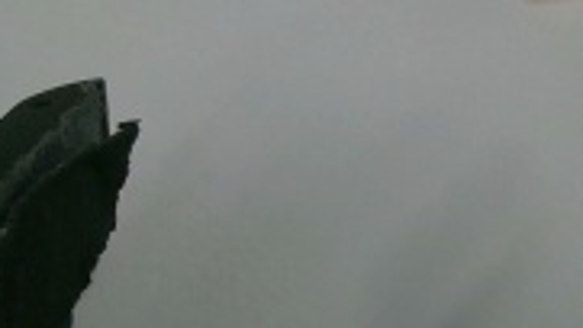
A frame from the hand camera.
Check which of point (323, 136) and point (146, 300) is farther from the camera. Answer: Point (323, 136).
What margin of depth does point (127, 62) have over point (56, 274) (inches)? Answer: 4.7 inches.
I need the actual distance from point (127, 62) to point (323, 136), not the on-screen one. (Unit: inches) Answer: 2.4 inches.
Measure point (56, 274) to point (78, 101), straight line. (Unit: inches) Answer: 0.8 inches.
From the camera, how far is point (56, 46) (inches)? Answer: 8.0 inches.
What's the 3D distance point (278, 30) to point (56, 46) (inches)? Answer: 2.6 inches.
How far back from the lens is point (78, 101) (inches)? Answer: 3.4 inches.
